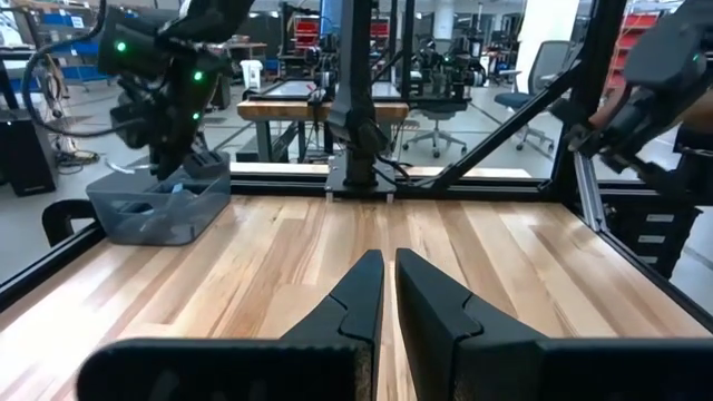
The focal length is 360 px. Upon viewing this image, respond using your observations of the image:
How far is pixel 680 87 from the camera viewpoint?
0.351 meters

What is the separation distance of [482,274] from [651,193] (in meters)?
0.418

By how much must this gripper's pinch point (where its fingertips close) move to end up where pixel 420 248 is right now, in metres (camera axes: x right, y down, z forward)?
(0.075, 0.043, 0.392)

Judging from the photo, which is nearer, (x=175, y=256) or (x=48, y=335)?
(x=48, y=335)

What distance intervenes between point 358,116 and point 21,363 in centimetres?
49.4

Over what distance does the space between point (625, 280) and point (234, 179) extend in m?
0.633

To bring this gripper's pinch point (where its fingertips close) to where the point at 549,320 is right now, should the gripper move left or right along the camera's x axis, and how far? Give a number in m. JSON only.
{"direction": "right", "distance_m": 0.188}

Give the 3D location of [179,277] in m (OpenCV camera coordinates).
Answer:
(-0.216, 0.089, 0.434)

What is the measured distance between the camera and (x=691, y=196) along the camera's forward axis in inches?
24.37

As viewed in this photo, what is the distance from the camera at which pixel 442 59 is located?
180.9 centimetres

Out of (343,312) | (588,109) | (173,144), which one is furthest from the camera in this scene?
(588,109)

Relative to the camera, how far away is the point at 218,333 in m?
0.352

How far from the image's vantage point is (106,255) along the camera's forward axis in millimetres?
475

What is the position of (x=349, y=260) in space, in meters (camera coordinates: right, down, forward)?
(-0.013, 0.073, 0.473)

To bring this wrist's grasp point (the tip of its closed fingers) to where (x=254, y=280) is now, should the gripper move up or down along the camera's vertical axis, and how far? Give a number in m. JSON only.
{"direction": "down", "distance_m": 0.072}

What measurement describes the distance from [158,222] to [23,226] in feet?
9.048

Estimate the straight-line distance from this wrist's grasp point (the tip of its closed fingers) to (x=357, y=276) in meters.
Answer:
0.028

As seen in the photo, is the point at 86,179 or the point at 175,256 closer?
the point at 175,256

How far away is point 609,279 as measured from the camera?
1.438 ft

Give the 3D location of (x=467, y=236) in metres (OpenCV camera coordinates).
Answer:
(0.160, 0.048, 0.532)

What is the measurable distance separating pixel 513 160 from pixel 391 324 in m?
3.391

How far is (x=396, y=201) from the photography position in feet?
2.131

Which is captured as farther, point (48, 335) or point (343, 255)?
point (343, 255)

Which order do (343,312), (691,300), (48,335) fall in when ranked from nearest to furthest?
1. (343,312)
2. (48,335)
3. (691,300)

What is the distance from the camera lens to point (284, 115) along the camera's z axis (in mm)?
1653

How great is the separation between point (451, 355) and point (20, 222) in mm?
3343

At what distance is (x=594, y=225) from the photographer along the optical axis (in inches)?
21.78
